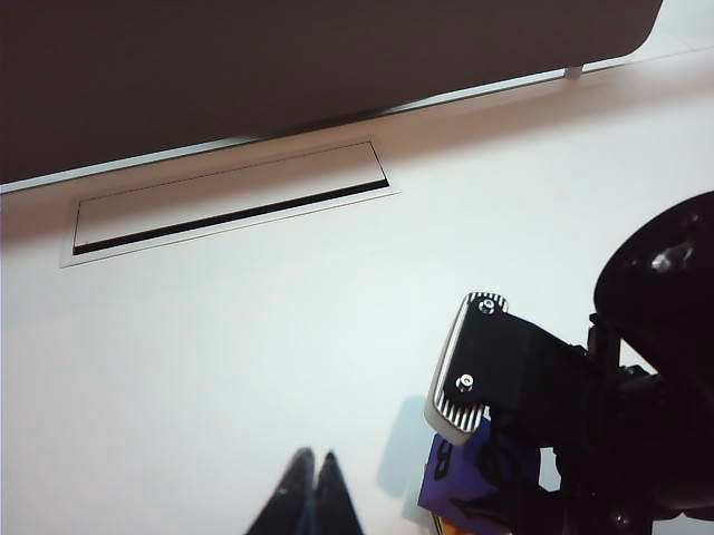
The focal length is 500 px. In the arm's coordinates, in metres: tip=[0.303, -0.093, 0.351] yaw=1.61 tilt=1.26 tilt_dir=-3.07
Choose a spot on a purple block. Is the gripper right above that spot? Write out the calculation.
Purple block: at (462, 478)
Spot straight below the gripper: below the image
Error right in the image ≈ 0.047 m
Error up in the image ≈ 0.080 m
Image right, in the arm's axes = (cos(yaw), sin(yaw)) = (cos(1.61), sin(1.61)) = (-0.039, 0.999)
Image up, in the arm's axes = (-sin(yaw), cos(yaw)) = (-0.999, -0.039)
Move = error right × image right + error up × image up = 0.047 × (-0.039, 0.999) + 0.080 × (-0.999, -0.039) = (-0.082, 0.044) m
Target = tip + move = (0.303, -0.093) + (-0.082, 0.044) = (0.221, -0.049) m
Length of the move = √((-0.082)² + 0.044²) = 0.093 m
Lined up (within 0.02 m)? 0.093 ≥ 0.02, so no
